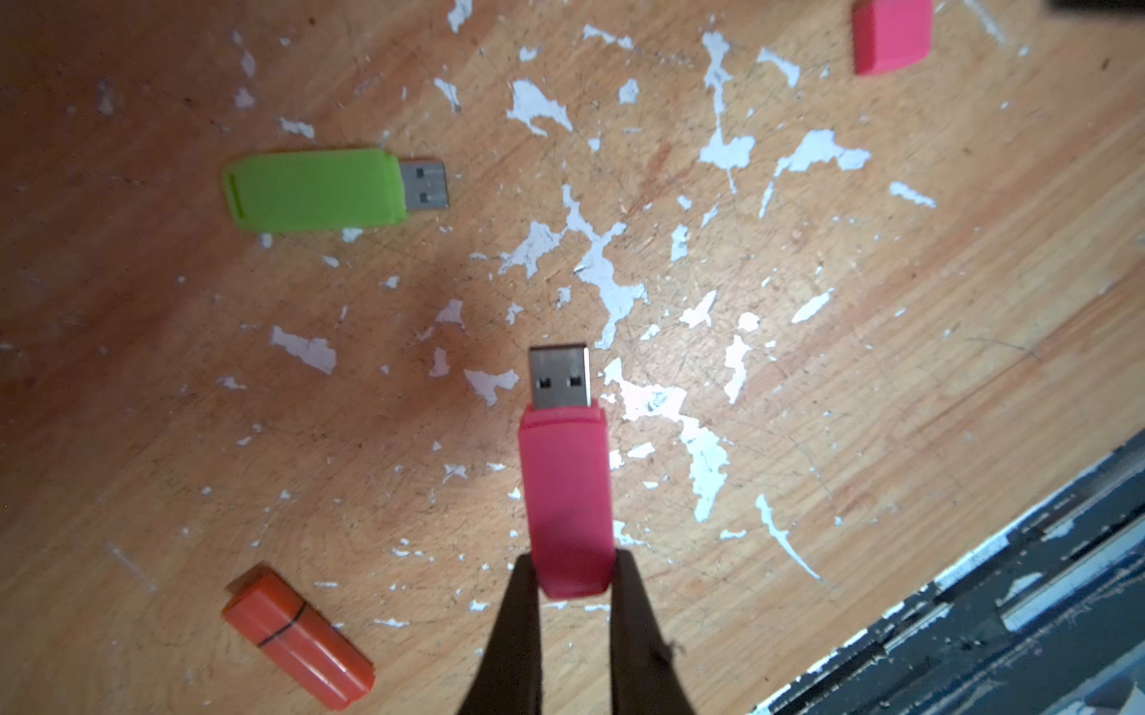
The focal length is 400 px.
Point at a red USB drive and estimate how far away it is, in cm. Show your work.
Position in the image: (562, 435)
Edge pixels: (523, 474), (608, 469)
Size in the image = √((608 - 523)² + (474 - 469)²) = 85 px
Real size ≈ 1.7 cm
Depth = focal length · real size / size in the image = 400 · 1.7 / 85 = 8.0 cm
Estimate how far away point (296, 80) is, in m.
0.104
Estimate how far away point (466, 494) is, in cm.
13.8
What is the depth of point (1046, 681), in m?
0.201
